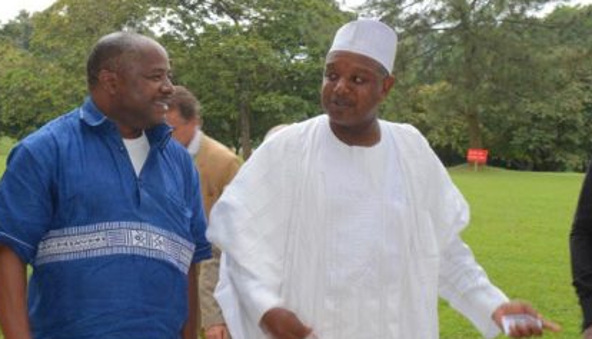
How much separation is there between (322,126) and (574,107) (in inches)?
1615

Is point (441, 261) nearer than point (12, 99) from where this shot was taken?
Yes

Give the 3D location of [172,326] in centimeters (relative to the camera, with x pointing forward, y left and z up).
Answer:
(292, 38, -49)

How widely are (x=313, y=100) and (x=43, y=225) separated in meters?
34.7

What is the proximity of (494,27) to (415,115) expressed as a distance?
663 cm

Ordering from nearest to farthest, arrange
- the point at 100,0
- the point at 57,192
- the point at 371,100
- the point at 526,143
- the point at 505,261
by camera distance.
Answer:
the point at 57,192, the point at 371,100, the point at 505,261, the point at 100,0, the point at 526,143

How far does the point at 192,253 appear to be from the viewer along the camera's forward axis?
10.3 feet

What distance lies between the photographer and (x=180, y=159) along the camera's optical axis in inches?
127

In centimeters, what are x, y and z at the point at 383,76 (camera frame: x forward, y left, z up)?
(337, -30, 32)

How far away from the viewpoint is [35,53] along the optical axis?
44.2 metres

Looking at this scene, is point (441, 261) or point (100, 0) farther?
point (100, 0)

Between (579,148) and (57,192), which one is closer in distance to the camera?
(57,192)

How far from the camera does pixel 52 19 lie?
127 ft

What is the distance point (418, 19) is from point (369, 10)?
204cm

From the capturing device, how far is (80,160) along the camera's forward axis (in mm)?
2786

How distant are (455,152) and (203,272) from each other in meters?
44.0

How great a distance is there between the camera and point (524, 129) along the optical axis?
1757 inches

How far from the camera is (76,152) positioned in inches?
110

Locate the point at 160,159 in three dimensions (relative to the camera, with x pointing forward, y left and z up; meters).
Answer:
(3.05, 0.43, 0.03)

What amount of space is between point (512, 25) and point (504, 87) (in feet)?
8.23

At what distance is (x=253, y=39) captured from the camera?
117ft

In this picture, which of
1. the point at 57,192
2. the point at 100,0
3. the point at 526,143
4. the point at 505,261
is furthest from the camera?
the point at 526,143

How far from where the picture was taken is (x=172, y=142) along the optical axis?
320 cm
